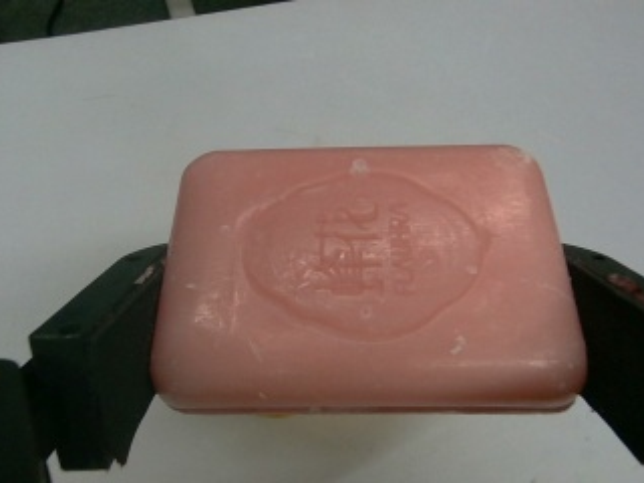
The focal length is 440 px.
I'm checking: the soap bar at (363, 276) further than 50 mm from the camera?
=> yes
How far away from the viewer does the spot at (520, 351) sit (millimetres)?
=> 71 mm
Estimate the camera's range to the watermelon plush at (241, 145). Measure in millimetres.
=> I can't see the watermelon plush here.
What's the z-distance of the spot at (103, 182) from the camera (millimetres)?
=> 232 mm
